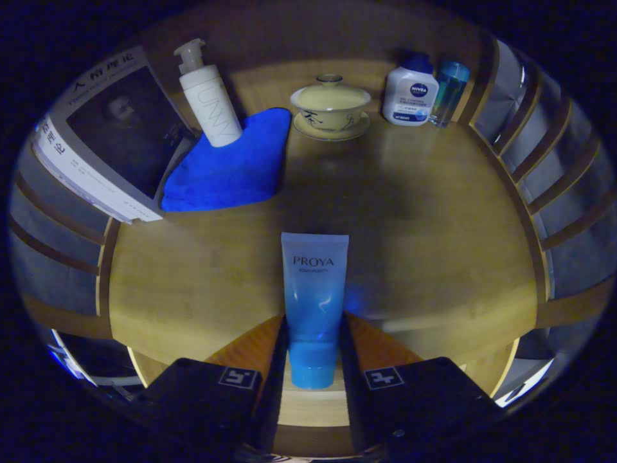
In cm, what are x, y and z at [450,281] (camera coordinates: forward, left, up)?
(13.3, -11.3, -4.6)

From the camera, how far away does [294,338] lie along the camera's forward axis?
0.114 meters

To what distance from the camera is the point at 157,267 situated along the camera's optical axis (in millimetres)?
168

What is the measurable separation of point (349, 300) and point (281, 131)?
0.210m

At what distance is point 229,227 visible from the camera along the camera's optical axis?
0.176 metres

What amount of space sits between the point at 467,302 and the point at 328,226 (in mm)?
142

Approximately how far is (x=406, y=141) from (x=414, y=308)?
20.4 cm

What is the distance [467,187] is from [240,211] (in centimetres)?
23.3

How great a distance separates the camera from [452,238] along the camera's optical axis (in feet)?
0.484

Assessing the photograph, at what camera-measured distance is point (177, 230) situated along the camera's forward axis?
18.3 centimetres

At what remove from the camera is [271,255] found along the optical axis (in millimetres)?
161

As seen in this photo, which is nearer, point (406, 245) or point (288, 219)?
point (406, 245)

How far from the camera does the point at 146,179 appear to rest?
0.547ft

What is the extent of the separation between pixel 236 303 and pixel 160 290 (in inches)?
3.59

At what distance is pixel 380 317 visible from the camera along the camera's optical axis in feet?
0.430

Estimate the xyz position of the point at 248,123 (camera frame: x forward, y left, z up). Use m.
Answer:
(0.221, 0.078, 0.158)

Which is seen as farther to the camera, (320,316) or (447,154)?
(447,154)

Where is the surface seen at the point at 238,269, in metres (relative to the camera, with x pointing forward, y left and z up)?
(0.159, 0.057, -0.035)

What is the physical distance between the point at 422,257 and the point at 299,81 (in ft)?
0.825

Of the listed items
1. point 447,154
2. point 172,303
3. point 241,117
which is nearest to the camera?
point 172,303

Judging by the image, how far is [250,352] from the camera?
84mm

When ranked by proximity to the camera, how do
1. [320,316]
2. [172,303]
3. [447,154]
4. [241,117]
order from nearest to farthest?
[320,316]
[172,303]
[447,154]
[241,117]
